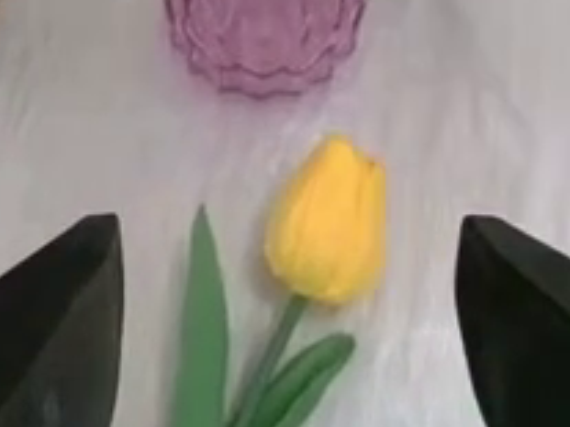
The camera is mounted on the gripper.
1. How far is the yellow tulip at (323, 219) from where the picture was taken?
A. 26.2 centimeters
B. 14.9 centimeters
A
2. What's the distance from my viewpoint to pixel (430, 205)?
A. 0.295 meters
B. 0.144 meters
A
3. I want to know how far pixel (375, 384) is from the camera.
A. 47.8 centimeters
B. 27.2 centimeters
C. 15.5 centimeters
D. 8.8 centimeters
B
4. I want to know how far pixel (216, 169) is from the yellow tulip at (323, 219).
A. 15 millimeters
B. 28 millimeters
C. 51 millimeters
C
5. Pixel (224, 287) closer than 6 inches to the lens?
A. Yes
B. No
B
